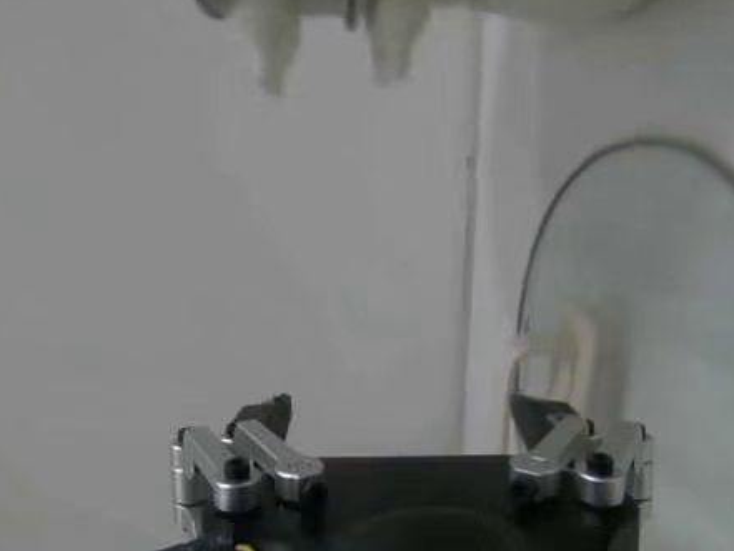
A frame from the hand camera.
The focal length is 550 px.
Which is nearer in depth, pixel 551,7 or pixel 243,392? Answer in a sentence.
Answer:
Pixel 551,7 is nearer the lens.
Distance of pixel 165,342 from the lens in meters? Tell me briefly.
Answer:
Roughly 0.595 m from the viewpoint.
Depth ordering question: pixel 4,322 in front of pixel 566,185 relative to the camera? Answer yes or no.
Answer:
No
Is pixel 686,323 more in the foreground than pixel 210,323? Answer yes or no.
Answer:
Yes
